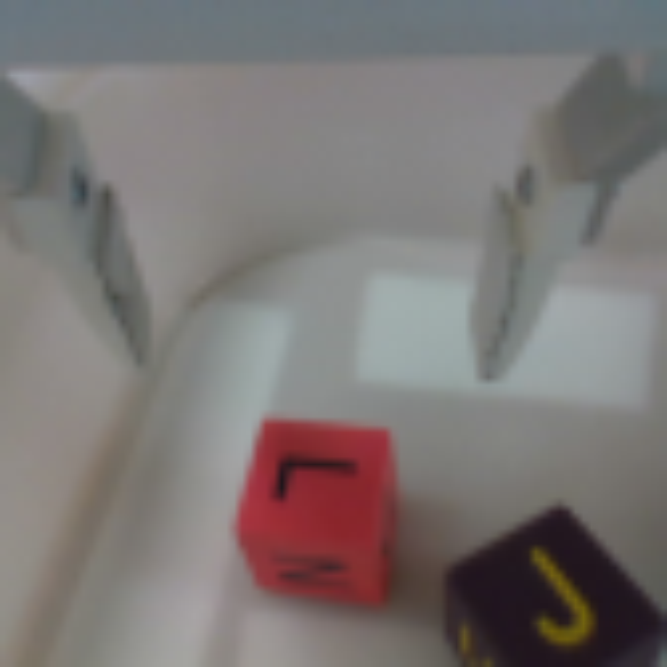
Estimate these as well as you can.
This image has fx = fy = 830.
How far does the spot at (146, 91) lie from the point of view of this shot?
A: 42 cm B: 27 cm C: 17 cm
B
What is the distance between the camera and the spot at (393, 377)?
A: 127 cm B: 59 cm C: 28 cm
C
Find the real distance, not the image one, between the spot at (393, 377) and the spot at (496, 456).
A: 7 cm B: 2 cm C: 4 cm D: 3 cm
C
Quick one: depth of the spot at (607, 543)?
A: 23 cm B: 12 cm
A
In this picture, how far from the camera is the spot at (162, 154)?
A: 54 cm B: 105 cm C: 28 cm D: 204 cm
C
